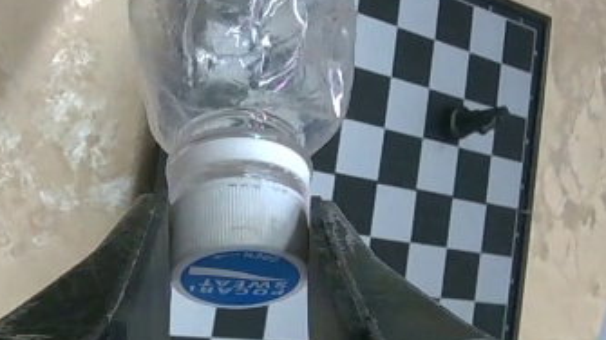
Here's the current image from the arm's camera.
hey, quick one: if someone slid the bottle @ (239, 0) over to the chessboard @ (440, 208), would it be getting closer to the camera or farther from it?
Answer: farther
Tell me if the chessboard @ (440, 208) is on the right or left side of the gripper as shown in the photo.
Answer: right
in the image, relative to the bottle @ (239, 0), is the chessboard @ (440, 208) left or right?
Answer: right
In this photo, would you say the bottle @ (239, 0) is down or up from the chessboard @ (440, 208)?
Answer: up
